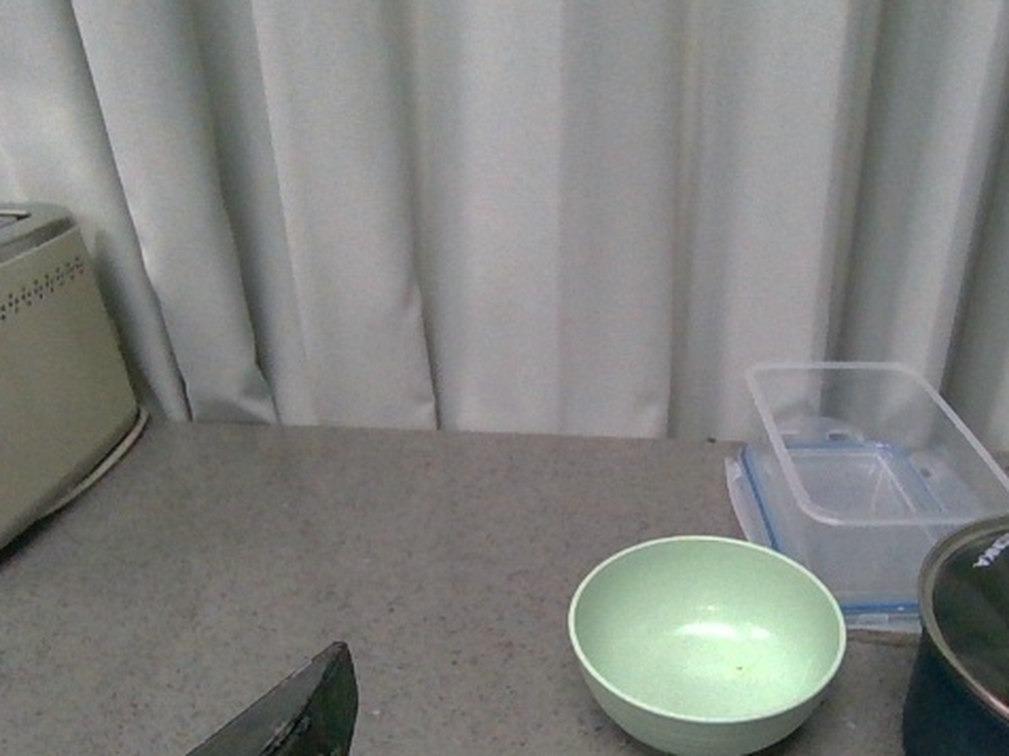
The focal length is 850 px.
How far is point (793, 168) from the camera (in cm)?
58.9
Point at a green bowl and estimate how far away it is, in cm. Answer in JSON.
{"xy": [709, 642], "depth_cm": 47.4}
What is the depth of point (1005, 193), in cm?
62.4
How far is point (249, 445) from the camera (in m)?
0.69
